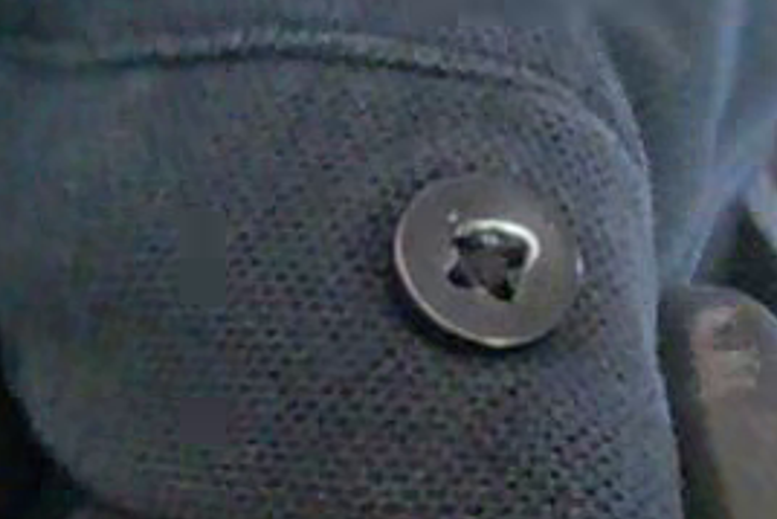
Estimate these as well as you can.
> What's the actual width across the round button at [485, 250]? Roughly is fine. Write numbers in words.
one centimetre
